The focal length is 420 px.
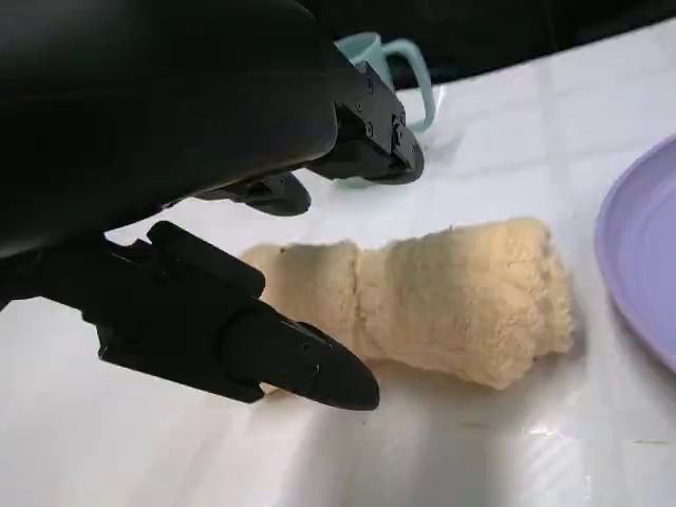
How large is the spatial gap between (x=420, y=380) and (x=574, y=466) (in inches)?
2.79

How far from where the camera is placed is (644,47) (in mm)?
344

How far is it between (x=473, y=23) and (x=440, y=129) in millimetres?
464

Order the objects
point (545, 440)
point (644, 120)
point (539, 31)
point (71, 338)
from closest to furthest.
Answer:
1. point (545, 440)
2. point (644, 120)
3. point (71, 338)
4. point (539, 31)

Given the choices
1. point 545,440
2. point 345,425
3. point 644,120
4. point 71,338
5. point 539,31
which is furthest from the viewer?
point 539,31

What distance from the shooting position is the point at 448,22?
0.734m

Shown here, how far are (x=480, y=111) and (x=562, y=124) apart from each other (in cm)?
8.4

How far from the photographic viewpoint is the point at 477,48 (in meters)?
0.739

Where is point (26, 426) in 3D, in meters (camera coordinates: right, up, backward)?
(-0.237, -0.129, -0.308)

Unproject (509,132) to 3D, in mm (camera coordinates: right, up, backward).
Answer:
(133, 98, -331)

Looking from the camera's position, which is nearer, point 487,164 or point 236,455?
point 236,455

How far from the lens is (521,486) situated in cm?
14.9

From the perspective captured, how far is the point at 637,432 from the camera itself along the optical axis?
0.146 m

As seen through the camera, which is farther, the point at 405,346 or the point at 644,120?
the point at 644,120

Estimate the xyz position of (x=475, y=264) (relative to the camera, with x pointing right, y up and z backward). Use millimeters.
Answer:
(51, -4, -160)

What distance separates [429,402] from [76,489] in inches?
8.34

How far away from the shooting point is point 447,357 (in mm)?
164

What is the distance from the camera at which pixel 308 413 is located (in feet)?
0.694

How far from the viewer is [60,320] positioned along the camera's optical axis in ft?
1.391

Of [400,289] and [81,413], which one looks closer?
[400,289]

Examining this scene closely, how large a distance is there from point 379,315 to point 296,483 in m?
0.087

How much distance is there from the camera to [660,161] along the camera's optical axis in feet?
0.683

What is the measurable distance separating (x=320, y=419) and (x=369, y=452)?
3.3 cm
